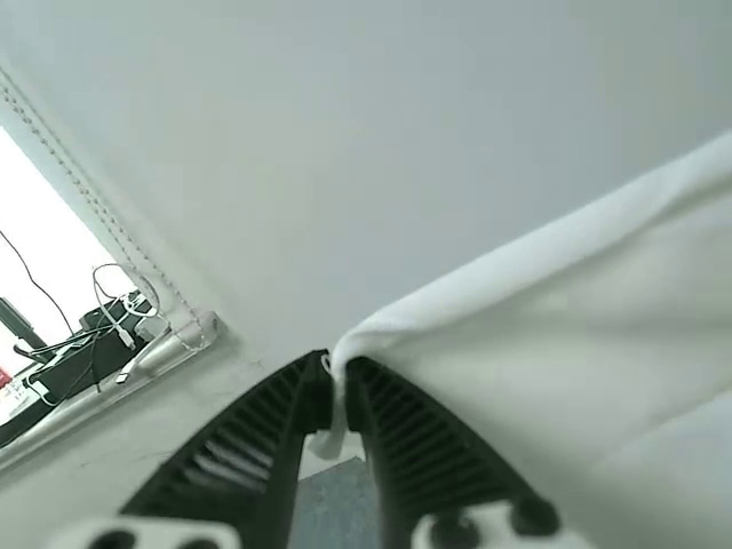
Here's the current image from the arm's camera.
Looking at this photo, what's the depth of the spot at (540, 382)? ~15.7 centimetres
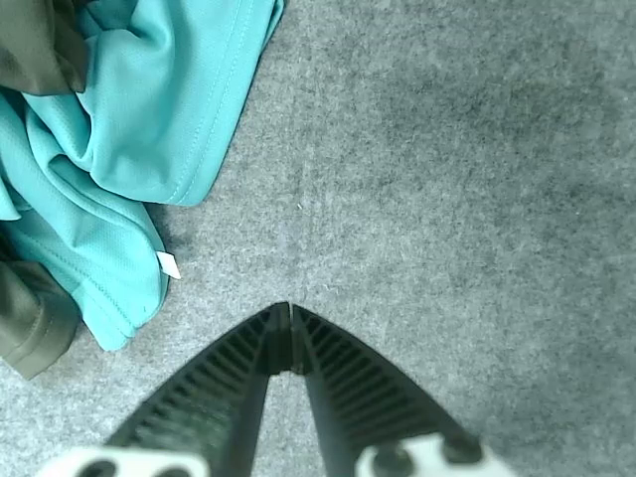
Looking at this photo, what's the depth of the spot at (306, 215)? ~22.6 centimetres
